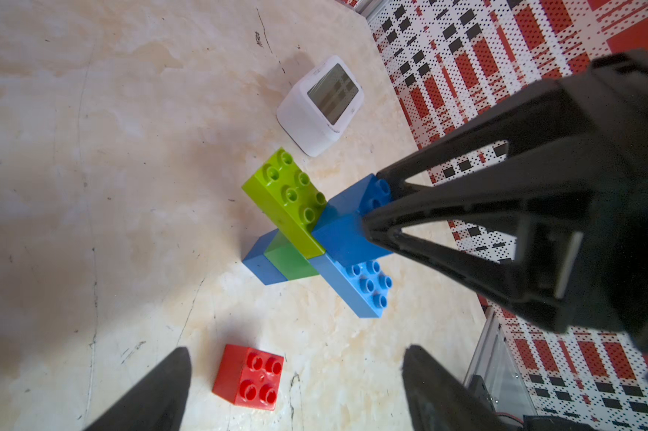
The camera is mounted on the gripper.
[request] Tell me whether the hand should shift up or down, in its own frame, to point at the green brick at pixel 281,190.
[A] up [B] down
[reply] [A] up
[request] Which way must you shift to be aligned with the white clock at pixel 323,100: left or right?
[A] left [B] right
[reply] [B] right
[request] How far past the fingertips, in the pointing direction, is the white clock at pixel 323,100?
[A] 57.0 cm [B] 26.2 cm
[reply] [B] 26.2 cm
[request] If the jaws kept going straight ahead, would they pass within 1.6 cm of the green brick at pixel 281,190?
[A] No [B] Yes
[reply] [A] No
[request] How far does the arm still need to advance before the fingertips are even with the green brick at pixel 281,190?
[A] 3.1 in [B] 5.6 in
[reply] [A] 3.1 in
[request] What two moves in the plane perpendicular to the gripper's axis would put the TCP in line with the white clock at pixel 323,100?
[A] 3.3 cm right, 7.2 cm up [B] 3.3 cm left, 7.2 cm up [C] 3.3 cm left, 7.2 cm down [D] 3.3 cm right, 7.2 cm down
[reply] [A] 3.3 cm right, 7.2 cm up
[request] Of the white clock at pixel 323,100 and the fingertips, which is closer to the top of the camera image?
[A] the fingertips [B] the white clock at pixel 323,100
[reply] [B] the white clock at pixel 323,100
